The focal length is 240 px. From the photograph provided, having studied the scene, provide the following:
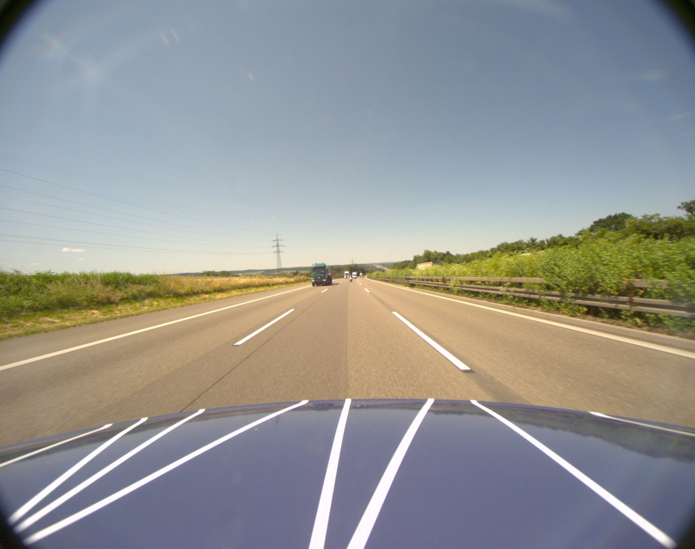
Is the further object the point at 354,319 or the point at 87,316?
the point at 87,316

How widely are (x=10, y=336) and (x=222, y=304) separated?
329 inches

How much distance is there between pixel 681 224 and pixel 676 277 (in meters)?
33.6

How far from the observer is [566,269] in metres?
7.19

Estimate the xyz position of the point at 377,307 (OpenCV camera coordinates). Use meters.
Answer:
(1.40, 1.49, 12.06)

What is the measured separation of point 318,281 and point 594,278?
34.0 m

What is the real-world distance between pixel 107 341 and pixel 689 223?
143ft

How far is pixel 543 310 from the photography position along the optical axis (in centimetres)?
795

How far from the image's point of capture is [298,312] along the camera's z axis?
1132cm

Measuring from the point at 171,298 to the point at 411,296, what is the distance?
17.8 meters

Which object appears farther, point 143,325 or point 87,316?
point 87,316

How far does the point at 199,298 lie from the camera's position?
20.8 meters

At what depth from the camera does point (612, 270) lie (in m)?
6.21

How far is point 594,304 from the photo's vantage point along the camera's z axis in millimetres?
6529

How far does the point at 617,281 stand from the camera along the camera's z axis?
590 cm

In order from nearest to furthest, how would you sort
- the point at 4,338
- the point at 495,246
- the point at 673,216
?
the point at 4,338, the point at 673,216, the point at 495,246

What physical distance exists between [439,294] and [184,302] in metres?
18.9

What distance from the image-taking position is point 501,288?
11231 millimetres

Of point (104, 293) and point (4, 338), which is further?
point (104, 293)

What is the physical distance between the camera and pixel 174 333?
25.9ft

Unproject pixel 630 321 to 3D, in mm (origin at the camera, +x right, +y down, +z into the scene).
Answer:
(6646, 1046, 5763)

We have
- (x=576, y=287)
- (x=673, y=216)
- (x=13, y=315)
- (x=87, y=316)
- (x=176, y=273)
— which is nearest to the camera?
(x=576, y=287)

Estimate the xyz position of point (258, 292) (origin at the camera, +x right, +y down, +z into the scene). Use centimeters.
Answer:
(-1044, 171, 2805)
